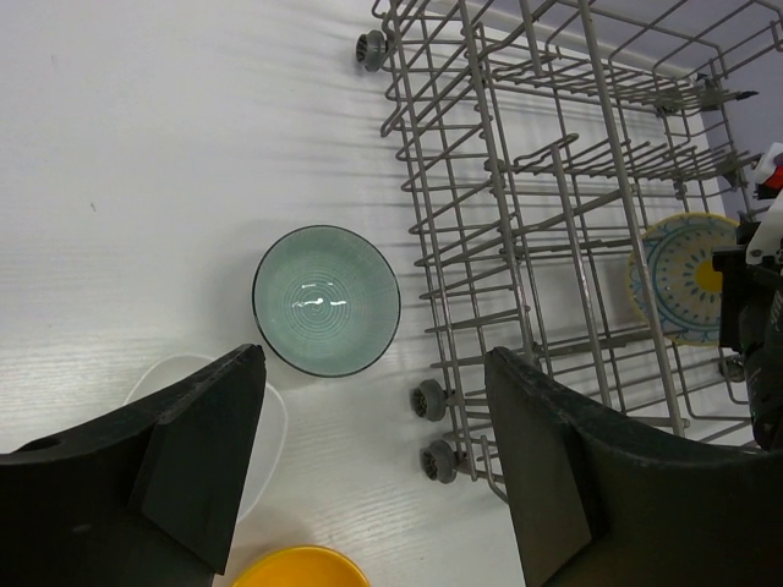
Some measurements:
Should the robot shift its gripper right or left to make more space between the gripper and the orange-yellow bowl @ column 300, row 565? right
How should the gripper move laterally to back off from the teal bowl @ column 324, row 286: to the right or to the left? right
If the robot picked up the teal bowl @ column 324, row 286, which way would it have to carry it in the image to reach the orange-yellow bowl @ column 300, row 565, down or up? down
